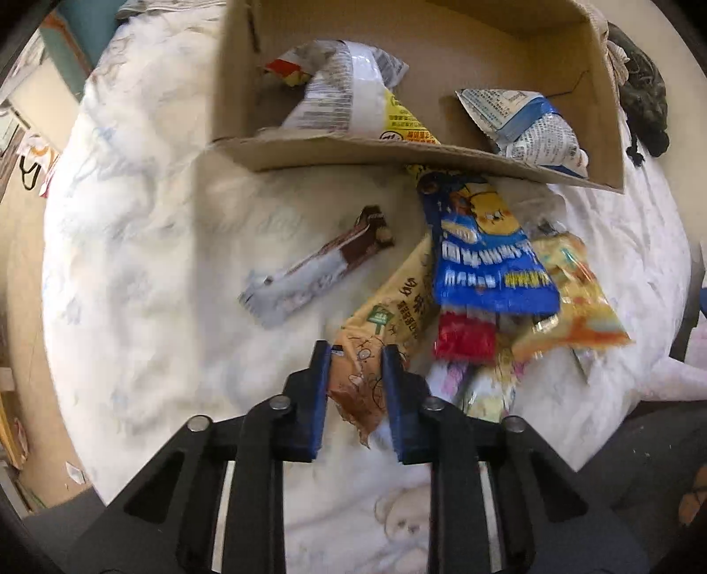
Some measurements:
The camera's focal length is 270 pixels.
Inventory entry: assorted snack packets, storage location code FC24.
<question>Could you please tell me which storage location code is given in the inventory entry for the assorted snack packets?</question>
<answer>The storage location code is FC24.</answer>
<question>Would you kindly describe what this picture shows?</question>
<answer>A black two-jawed gripper reaches towards a pile of colourful snack packets on a rumpled white cloth, with an open box holding more packets nearby.</answer>
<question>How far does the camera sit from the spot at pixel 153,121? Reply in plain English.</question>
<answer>It's roughly 14.7 centimeters from the lens.</answer>
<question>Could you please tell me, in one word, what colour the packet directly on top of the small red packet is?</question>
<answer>Blue</answer>
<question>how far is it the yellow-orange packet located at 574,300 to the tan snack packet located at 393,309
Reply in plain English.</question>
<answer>The distance is about 10.5 centimeters.</answer>
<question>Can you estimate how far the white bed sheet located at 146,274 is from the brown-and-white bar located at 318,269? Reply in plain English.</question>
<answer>10.7 centimeters or so.</answer>
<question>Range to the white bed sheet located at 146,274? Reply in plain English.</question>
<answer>Somewhere near 12.8 centimeters.</answer>
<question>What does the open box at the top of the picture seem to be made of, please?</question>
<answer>It seems to be made of brown cardboard.</answer>
